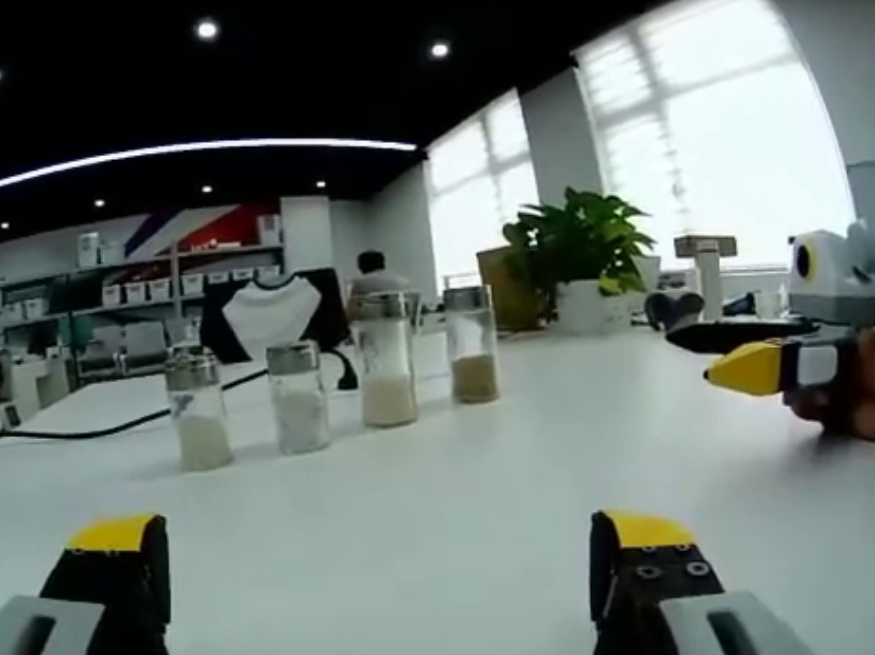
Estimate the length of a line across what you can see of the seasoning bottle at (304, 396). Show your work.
Physical size ~ 3.9 cm
Opposite edges: (274, 400), (323, 394)
Size in the image = sqrt((323 - 274)**2 + (400 - 394)**2) = 49 px
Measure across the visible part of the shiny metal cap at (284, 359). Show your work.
Physical size ~ 4.1 cm
Opposite edges: (266, 362), (317, 354)
Size in the image = sqrt((317 - 266)**2 + (362 - 354)**2) = 52 px
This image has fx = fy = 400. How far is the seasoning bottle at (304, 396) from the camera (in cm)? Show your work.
Distance = focal length * physical size / size in the image = 400 * 3.9 / 49 = 31.8 cm
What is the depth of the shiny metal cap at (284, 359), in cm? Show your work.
Distance = focal length * physical size / size in the image = 400 * 4.1 / 52 = 31.5 cm
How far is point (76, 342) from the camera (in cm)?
268.1
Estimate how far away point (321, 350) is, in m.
1.15
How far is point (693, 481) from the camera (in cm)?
16.5
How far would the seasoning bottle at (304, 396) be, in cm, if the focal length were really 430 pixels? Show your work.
Distance = focal length * physical size / size in the image = 430 * 3.9 / 49 = 34.2 cm
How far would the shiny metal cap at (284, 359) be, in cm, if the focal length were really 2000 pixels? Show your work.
Distance = focal length * physical size / size in the image = 2000 * 4.1 / 52 = 157.7 cm
